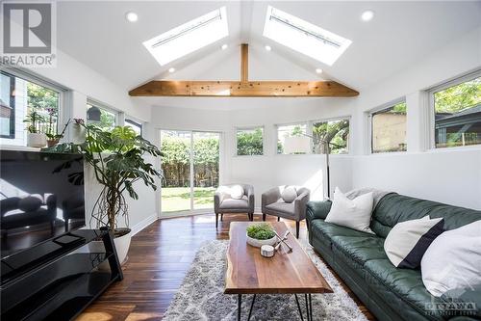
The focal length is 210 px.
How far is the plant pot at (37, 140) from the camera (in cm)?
191.9
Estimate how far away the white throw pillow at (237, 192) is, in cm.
433.6
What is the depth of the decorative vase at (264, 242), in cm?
199.6
